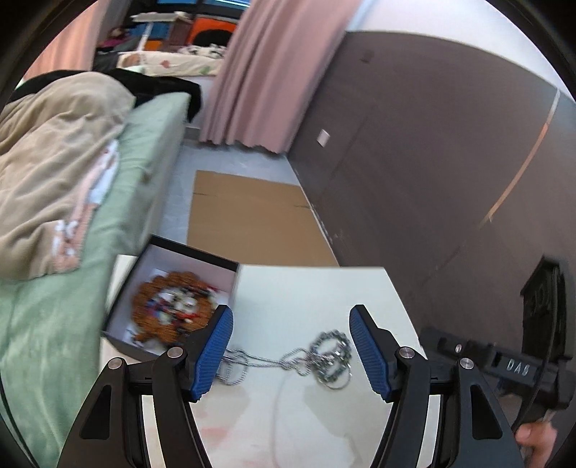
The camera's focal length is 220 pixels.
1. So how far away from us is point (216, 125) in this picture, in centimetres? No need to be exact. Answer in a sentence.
Point (216, 125) sits 126 centimetres from the camera.
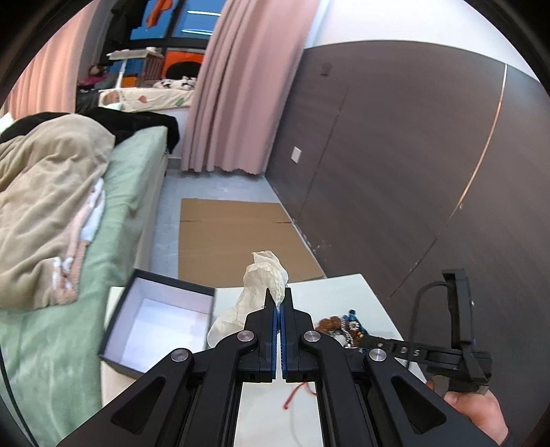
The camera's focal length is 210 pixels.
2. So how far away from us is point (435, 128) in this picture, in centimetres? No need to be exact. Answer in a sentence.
Point (435, 128) sits 48 centimetres from the camera.
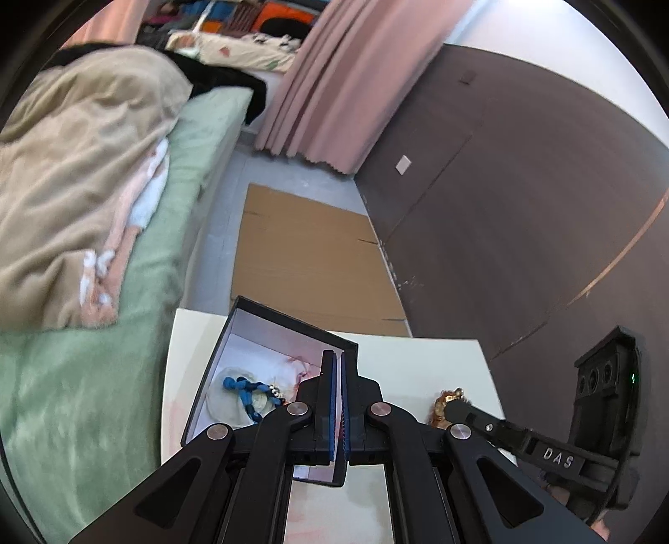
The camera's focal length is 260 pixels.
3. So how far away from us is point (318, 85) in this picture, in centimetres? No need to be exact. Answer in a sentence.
Point (318, 85) sits 104 centimetres from the camera.
